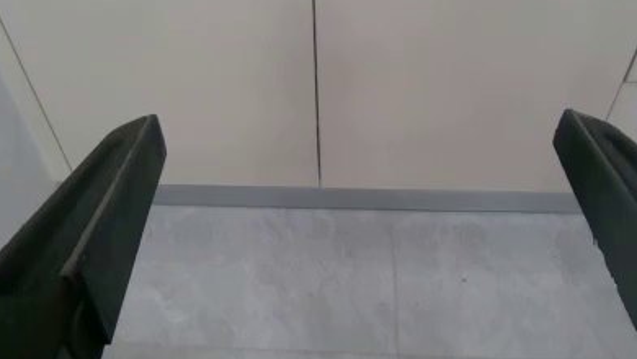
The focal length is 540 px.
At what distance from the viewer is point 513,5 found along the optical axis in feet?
2.030

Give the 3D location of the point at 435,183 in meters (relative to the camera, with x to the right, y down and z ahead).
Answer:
(0.191, 0.006, 0.868)

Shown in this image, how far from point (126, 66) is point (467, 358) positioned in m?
0.644

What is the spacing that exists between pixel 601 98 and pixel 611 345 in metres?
0.376

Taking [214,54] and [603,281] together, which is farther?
[603,281]

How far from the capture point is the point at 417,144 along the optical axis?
80.1 centimetres

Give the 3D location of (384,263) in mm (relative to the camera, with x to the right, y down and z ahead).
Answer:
(113, 144, 911)

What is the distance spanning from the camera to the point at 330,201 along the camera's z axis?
0.991 meters

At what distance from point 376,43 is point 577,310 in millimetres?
540

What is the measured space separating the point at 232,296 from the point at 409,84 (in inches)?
17.63

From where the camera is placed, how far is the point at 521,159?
2.684ft

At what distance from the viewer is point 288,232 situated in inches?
37.97

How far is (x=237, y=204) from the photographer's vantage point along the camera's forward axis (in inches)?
39.34

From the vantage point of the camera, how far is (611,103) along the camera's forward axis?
0.728m

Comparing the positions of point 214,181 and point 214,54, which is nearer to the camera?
point 214,54

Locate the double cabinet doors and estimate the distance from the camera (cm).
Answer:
(317,0), 62.4 cm

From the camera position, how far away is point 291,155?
829 millimetres
